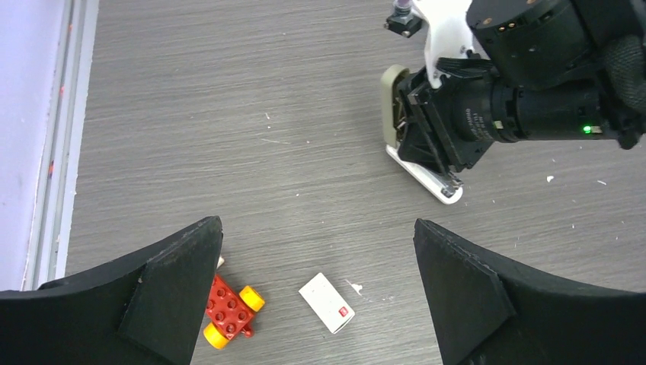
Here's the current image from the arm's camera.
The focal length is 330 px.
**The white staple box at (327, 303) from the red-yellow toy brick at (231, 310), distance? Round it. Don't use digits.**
ten centimetres

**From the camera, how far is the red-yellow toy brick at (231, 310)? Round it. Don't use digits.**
thirty-three centimetres

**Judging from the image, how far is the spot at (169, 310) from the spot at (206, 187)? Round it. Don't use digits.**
thirty-two centimetres

